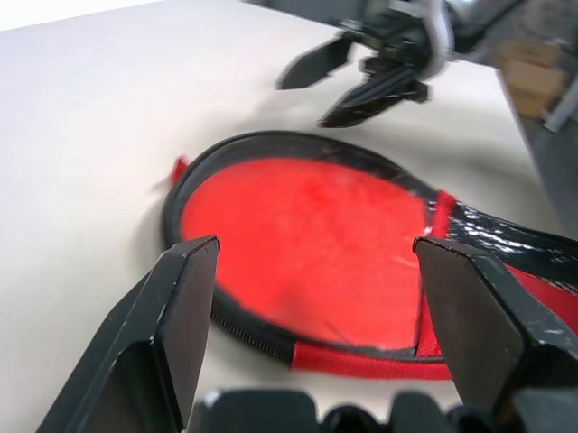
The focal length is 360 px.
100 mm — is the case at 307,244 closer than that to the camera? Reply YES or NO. NO
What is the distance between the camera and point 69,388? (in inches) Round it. about 2 in
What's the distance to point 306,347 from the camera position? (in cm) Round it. about 14 cm
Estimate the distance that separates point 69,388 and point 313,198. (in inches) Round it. about 8 in
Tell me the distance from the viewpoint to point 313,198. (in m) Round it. about 0.24 m
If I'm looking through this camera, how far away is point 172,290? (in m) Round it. about 0.07 m
